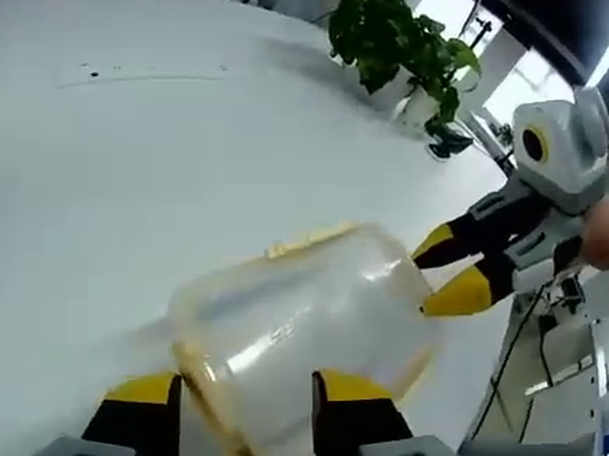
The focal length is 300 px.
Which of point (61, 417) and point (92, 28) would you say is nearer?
point (61, 417)

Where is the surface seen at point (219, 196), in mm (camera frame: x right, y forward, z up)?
(-75, 257, 28)

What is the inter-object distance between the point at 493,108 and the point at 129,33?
5693 millimetres

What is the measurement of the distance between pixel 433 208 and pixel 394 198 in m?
0.111

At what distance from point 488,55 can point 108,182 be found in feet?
19.192

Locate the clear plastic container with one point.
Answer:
(304,339)

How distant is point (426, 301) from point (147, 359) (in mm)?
185

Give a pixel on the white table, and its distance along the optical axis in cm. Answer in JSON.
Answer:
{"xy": [31, 204], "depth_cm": 15.5}

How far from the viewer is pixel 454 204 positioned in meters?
0.570

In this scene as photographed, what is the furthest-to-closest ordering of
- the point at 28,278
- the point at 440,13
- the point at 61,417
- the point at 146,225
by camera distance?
the point at 440,13 > the point at 146,225 > the point at 28,278 > the point at 61,417

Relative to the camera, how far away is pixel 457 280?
0.178m

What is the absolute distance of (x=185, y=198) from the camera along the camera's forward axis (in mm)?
237

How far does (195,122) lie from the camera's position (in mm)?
302

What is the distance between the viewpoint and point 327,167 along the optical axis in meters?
0.377

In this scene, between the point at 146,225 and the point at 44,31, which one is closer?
the point at 146,225

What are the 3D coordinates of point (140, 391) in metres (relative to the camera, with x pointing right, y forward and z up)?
(-0.052, 0.077, -0.054)

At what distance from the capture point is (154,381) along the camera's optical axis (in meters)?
0.086

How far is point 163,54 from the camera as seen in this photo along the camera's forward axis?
1.195ft

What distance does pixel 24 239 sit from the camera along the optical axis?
0.140m

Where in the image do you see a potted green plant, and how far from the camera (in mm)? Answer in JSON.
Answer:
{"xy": [400, 33], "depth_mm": 475}
